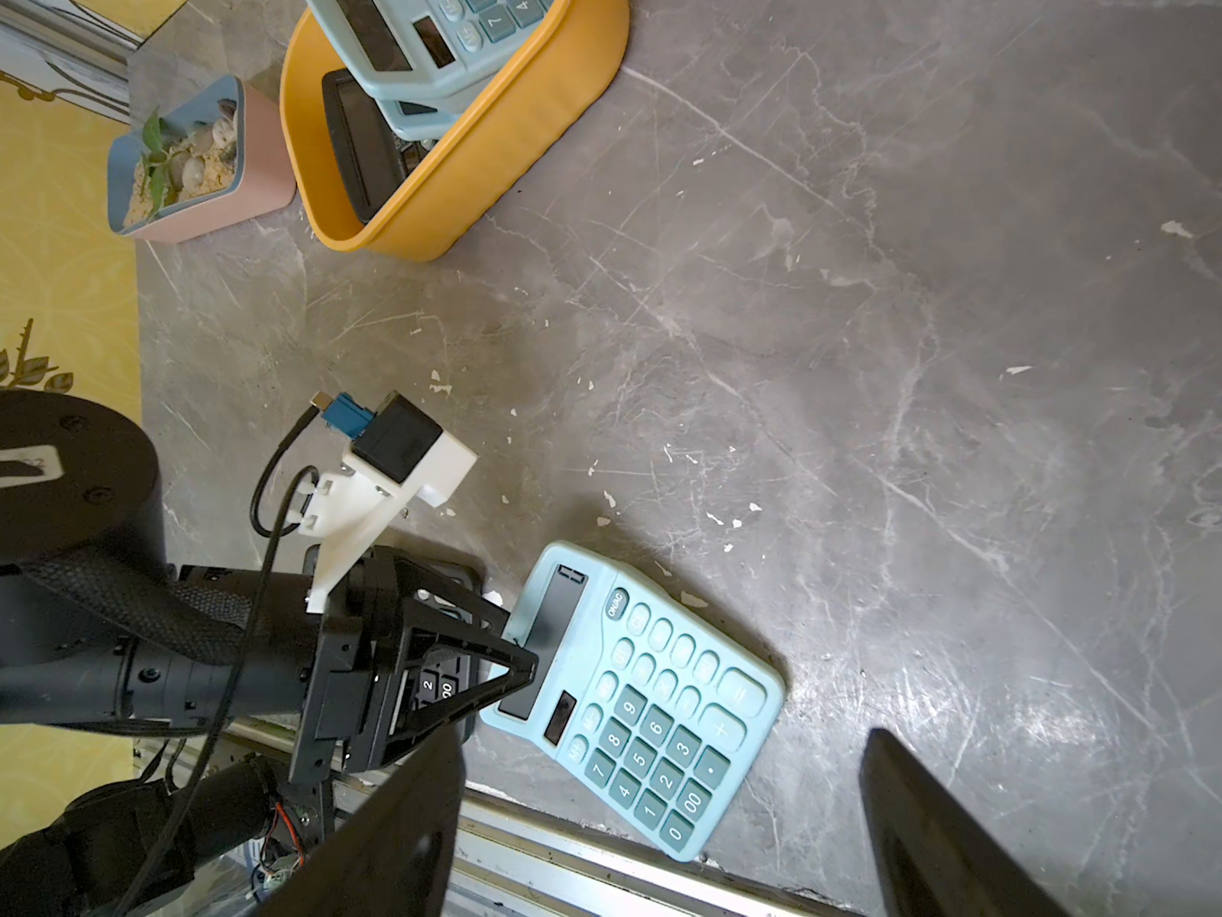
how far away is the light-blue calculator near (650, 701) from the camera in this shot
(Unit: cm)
Approximately 28.4 cm.
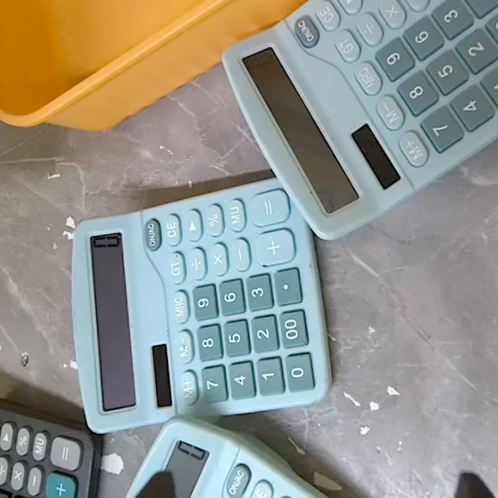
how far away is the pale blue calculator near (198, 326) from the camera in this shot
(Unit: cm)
Approximately 29.9 cm.
